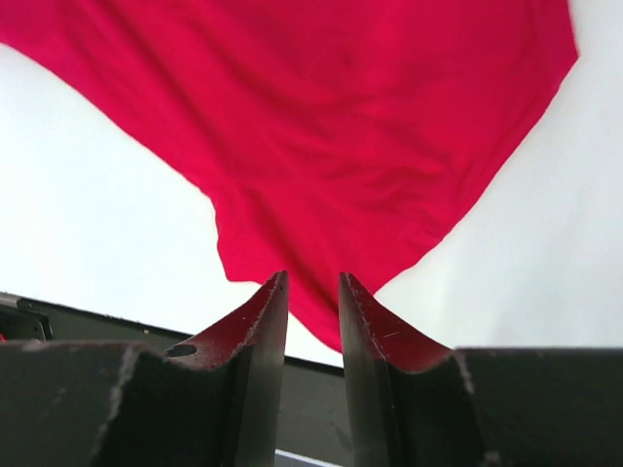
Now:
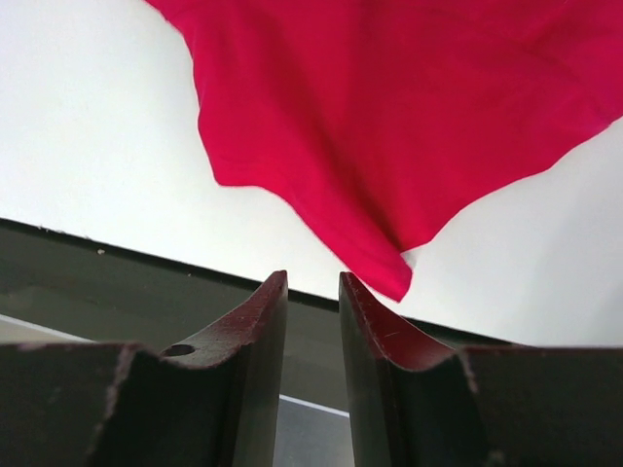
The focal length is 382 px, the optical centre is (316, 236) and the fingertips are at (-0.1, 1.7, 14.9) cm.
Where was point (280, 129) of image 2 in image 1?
[264, 247]
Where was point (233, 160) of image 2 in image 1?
[237, 265]
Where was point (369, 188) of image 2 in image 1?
[321, 281]
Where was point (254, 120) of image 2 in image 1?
[249, 242]
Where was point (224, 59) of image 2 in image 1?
[232, 211]
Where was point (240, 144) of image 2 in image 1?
[241, 256]
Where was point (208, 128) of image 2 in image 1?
[223, 248]
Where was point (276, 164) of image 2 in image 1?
[263, 267]
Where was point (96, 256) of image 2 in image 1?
[143, 334]
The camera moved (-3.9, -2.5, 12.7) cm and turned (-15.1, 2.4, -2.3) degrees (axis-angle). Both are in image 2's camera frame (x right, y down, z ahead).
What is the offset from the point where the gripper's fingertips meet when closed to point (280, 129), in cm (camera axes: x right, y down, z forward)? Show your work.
In image 1: (264, 247)
Lens distortion: small
Without the rotation = (264, 247) rotated by (15.1, -2.4, 2.3) degrees = (247, 142)
Disparity in x = 247 - 280 = -33 px
Pixels from centre = 247 - 316 = -69 px
Depth = (focal length * move right - pixels from centre * move ahead) / disparity = (382 * (-3.9) - (-69) * 12.7) / (-33) = (-1489.8 - (-876.3)) / (-33) = -613.5 / (-33) = 18.6 cm
Right of the camera = (x - centre x) * depth / focal length = (280 - 316) * 18.6 / 382 = -1.8 cm
Down from the camera = (y - centre y) * depth / focal length = (129 - 236) * 18.6 / 382 = -5.2 cm
Offset = (right, down, depth) - fingertips = (-1.8, -5.2, 18.6) - (-0.1, 1.7, 14.9) = (-1.7, -6.9, 3.7) cm
Between the fingers? no
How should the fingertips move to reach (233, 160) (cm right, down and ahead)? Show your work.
In image 1: (237, 265)
Lens distortion: small
Without the rotation = (237, 265) rotated by (15.1, -2.4, 2.3) degrees = (220, 160)
Disparity in x = 220 - 233 = -13 px
Pixels from centre = 220 - 316 = -96 px
Depth = (focal length * move right - pixels from centre * move ahead) / disparity = (382 * (-3.9) - (-96) * 12.7) / (-13) = (-1489.8 - (-1219.2)) / (-13) = -270.6 / (-13) = 20.8 cm
Right of the camera = (x - centre x) * depth / focal length = (233 - 316) * 20.8 / 382 = -4.5 cm
Down from the camera = (y - centre y) * depth / focal length = (160 - 236) * 20.8 / 382 = -4.1 cm
Offset = (right, down, depth) - fingertips = (-4.5, -4.1, 20.8) - (-0.1, 1.7, 14.9) = (-4.4, -5.8, 5.9) cm
Between the fingers? no
